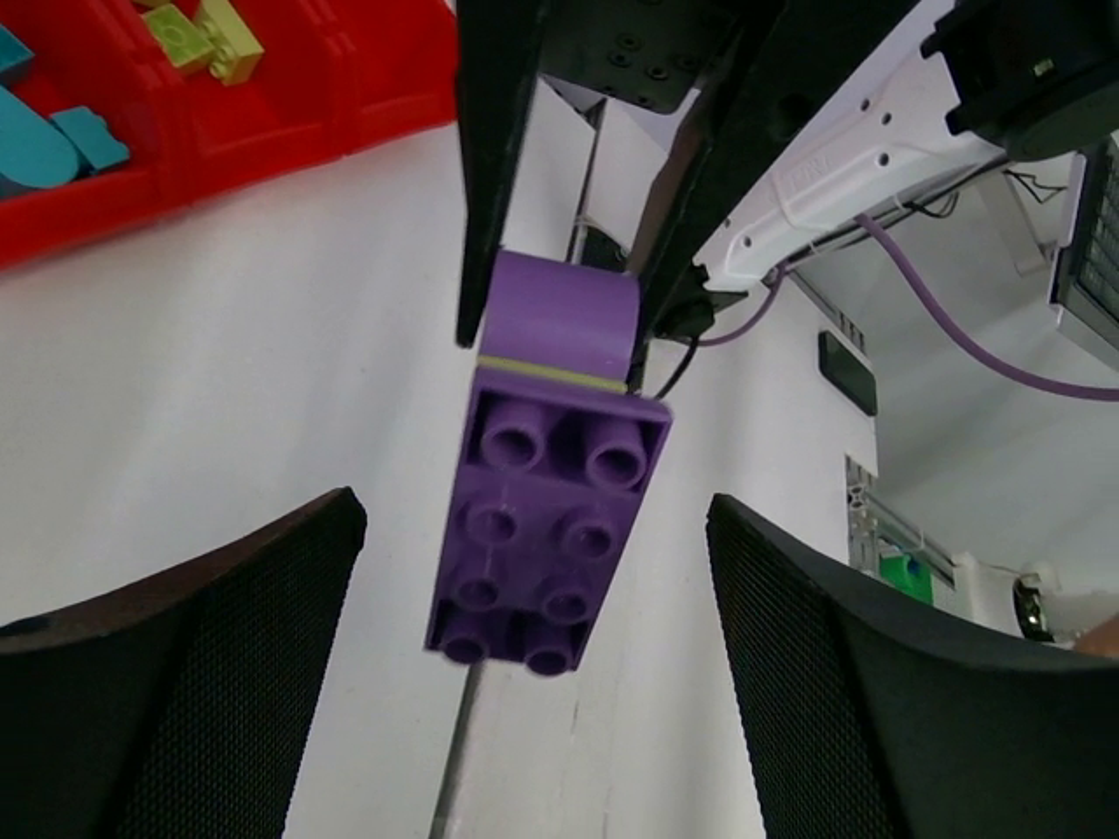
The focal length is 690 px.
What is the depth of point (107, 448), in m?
0.345
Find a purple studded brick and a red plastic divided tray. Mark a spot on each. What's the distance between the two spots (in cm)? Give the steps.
Purple studded brick: pixel (562, 315), depth ≈ 14.1 cm
Red plastic divided tray: pixel (355, 74), depth ≈ 43.2 cm
Gap in the image plane ≈ 23.8 cm
Depth gap = 43.2 - 14.1 = 29.1 cm
Total distance = sqrt(gap in the image plane^2 + depth gap^2) = sqrt(23.8^2 + 29.1^2) = 37.6 cm
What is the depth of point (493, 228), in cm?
15.0
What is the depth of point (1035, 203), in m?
0.751
